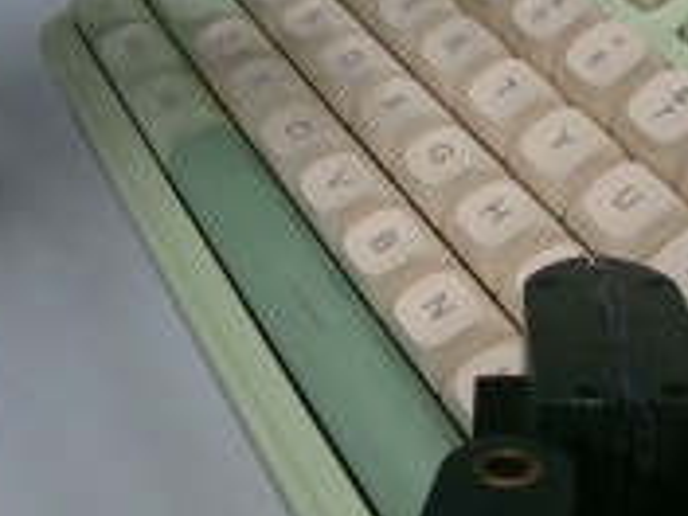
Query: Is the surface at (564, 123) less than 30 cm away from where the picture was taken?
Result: Yes
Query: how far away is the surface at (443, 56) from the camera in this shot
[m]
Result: 0.181 m
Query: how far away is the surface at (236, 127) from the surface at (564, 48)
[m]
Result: 0.075 m
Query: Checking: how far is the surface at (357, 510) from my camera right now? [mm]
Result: 137 mm
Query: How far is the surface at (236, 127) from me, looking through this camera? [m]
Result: 0.198 m
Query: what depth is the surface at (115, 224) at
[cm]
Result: 22.8 cm
